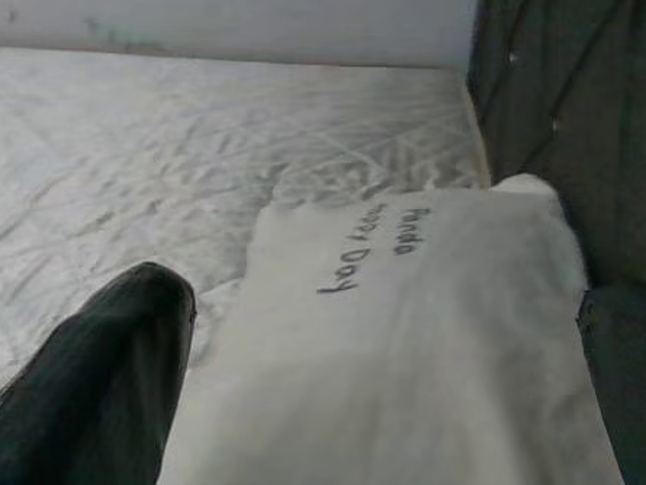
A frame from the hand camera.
Prompt: In this image, is the pillow @ x=411, y=410 over 0.5 m away from the camera? Reply YES or NO.
Response: NO.

Prompt: Camera-to-pixel x=620, y=150 range? Measure in m.
Response: 0.436

Prompt: Can you measure pixel x=328, y=233 to the pillow @ x=411, y=410? Measure in m.
Response: 0.231

Prompt: Which of pixel x=257, y=106 and pixel x=328, y=233 is at the greater distance from the camera?
Response: pixel x=257, y=106

Prompt: How far away does pixel x=119, y=169 sit from the point where this was shot? Measure in m.
Response: 0.923

